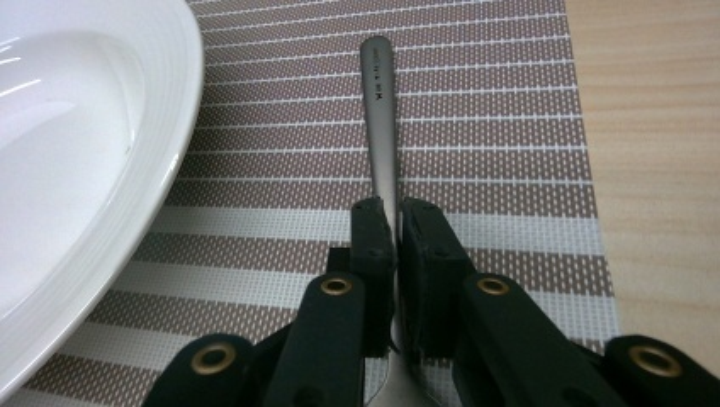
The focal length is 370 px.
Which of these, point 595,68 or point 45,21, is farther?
point 45,21

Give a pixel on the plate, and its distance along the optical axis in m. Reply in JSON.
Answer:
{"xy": [77, 144], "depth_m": 0.162}

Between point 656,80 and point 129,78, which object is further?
point 129,78

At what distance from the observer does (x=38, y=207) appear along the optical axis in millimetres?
149

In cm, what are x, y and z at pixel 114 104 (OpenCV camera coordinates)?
(-10.9, -4.4, 16.4)

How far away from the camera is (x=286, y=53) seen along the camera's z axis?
17.1 centimetres

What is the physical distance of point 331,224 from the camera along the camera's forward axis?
12.5 centimetres

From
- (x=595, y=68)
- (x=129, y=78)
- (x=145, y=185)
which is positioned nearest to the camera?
(x=145, y=185)

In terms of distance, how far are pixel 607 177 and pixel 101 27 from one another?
0.207 metres

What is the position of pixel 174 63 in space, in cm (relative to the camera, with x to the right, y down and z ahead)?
(-6.5, -4.9, 12.9)

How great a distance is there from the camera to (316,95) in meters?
0.154

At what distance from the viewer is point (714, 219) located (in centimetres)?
10.1

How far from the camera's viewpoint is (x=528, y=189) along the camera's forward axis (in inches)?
4.56

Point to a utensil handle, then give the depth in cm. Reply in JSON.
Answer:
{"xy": [379, 109], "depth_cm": 13.7}

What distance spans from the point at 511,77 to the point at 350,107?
62 mm

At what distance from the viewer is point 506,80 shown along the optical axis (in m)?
0.137

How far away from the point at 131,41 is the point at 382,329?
0.154 metres

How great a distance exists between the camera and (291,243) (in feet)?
0.408

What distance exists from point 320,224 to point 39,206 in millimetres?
120
